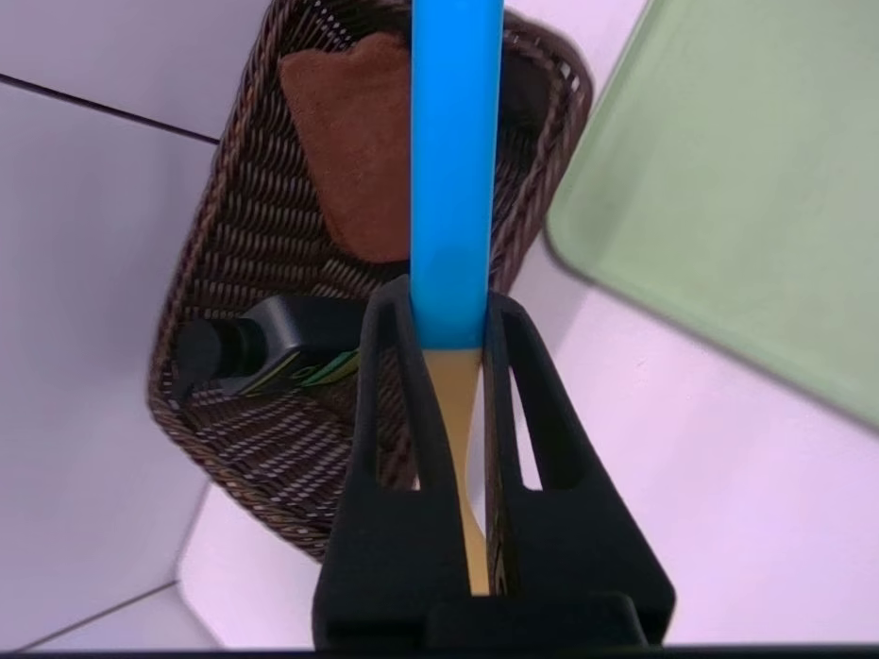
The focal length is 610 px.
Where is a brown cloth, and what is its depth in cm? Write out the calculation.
Location: (345, 86)
Edge pixels: (341, 52), (391, 262)
Size in the image = sqrt((391 - 341)^2 + (262 - 52)^2) = 216 px
Actual size ≈ 11.7 cm
Depth = focal length * actual size / size in the image = 610 * 11.7 / 216 = 33.0 cm
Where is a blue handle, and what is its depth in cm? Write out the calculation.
Location: (437, 60)
Edge pixels: (411, 163), (494, 164)
Size in the image = sqrt((494 - 411)^2 + (164 - 163)^2) = 83 px
Actual size ≈ 1.4 cm
Depth = focal length * actual size / size in the image = 610 * 1.4 / 83 = 10.3 cm
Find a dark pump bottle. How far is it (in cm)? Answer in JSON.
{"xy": [274, 350], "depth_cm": 33.2}
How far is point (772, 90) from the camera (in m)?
0.302
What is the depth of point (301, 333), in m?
0.332
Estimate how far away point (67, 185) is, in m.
0.308
